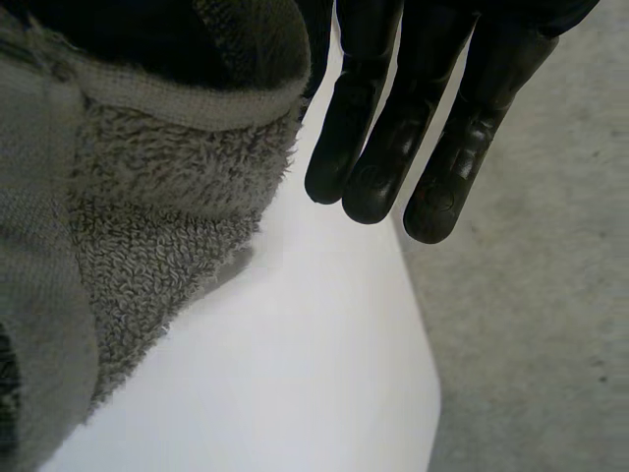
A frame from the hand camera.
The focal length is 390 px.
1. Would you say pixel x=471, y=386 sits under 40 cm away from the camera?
no
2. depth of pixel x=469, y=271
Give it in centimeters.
54.5 cm
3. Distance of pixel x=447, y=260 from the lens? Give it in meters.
0.555 m
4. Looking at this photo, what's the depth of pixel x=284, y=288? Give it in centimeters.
27.1 cm
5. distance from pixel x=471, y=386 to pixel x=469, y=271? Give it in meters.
0.176 m
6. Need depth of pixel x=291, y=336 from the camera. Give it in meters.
0.263 m
